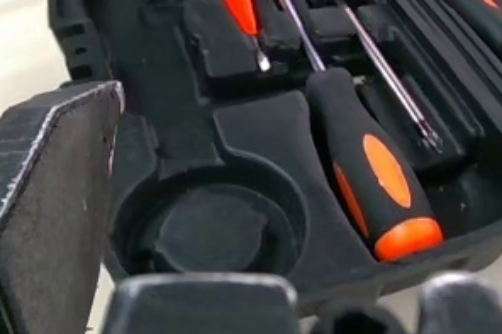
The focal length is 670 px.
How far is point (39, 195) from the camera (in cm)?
6.7
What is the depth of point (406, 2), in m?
0.287
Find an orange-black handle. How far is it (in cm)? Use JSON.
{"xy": [382, 190], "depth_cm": 21.7}
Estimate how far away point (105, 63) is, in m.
0.256
